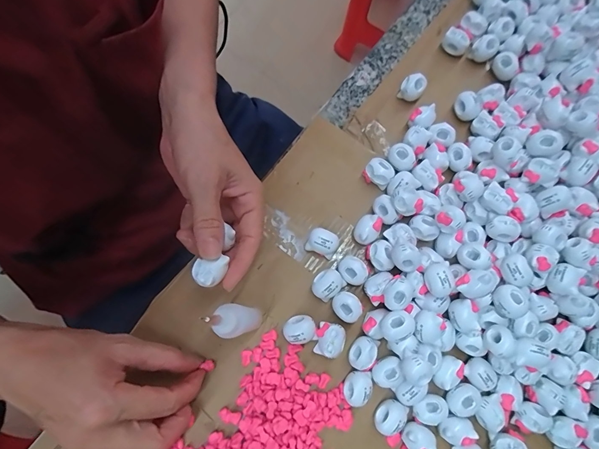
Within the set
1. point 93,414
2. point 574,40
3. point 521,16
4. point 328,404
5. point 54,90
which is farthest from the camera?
point 521,16

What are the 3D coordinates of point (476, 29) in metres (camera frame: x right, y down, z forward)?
(0.172, -0.187, 0.323)

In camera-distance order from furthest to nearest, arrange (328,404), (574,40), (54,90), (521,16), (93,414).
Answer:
(521,16)
(574,40)
(328,404)
(54,90)
(93,414)

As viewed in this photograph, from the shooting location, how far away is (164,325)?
0.919ft

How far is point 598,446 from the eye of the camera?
0.23 metres

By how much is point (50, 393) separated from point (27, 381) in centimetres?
1.8

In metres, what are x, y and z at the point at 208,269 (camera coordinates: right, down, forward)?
(-0.063, 0.033, 0.239)

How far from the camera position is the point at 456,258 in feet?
0.88

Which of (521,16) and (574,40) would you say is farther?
(521,16)

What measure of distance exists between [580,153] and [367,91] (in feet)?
0.65

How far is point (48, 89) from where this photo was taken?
22.3 centimetres

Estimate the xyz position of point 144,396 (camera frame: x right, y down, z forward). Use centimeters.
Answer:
(-9.9, 11.1, 21.7)

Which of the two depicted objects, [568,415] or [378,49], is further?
[378,49]

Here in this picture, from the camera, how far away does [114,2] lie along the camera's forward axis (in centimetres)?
22.8

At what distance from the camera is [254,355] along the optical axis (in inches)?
10.55

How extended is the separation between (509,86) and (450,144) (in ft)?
0.31

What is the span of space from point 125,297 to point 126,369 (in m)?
0.18

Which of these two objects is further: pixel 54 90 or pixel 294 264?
pixel 294 264

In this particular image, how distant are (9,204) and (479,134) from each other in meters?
0.37

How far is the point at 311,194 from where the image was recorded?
306 millimetres

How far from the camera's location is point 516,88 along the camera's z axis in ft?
1.03

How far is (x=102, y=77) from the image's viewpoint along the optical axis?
0.25 m

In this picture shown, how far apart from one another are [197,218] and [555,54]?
0.35 m
